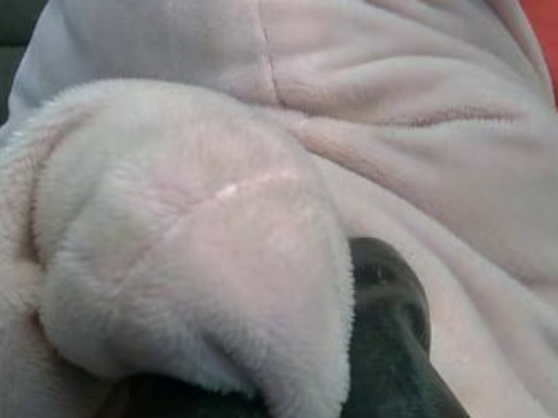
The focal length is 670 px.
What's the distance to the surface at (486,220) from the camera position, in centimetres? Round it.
12 centimetres.
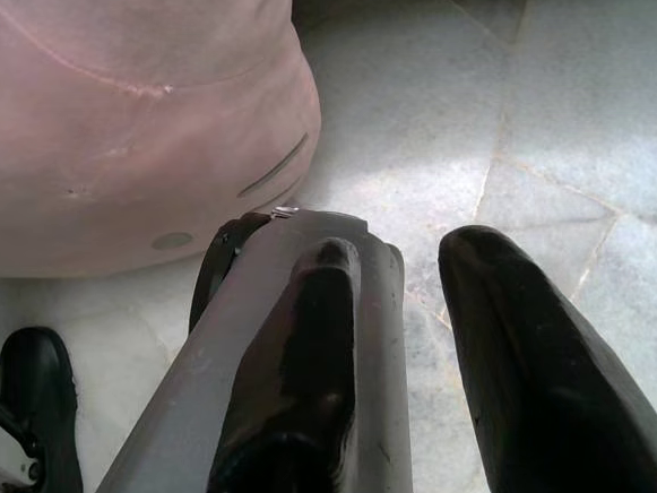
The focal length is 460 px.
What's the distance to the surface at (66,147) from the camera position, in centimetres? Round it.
24 centimetres.
